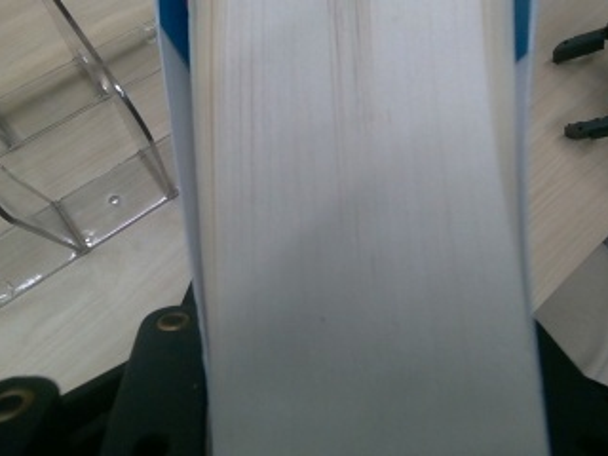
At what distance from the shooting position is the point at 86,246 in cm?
30.2

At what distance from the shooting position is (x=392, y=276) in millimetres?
62

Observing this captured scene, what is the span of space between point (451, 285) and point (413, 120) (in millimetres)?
26

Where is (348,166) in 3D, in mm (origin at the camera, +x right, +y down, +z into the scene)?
(7, -9, 63)

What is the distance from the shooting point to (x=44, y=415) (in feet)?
0.195

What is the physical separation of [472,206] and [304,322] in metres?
0.030

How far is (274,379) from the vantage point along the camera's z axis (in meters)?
0.061

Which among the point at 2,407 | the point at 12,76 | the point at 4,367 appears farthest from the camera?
the point at 12,76

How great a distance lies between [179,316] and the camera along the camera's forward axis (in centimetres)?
8.7

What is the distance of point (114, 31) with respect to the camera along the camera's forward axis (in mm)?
340

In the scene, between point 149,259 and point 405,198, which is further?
point 149,259

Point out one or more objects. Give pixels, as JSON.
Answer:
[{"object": "clear acrylic stand", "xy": [18, 190]}]

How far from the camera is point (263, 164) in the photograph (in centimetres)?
6.3

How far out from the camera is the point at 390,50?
6.6 cm

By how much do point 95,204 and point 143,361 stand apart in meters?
0.275

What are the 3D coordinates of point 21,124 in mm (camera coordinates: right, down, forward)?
(-222, -82, 309)

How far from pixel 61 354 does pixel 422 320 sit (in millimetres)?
305

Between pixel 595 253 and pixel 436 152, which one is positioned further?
pixel 595 253
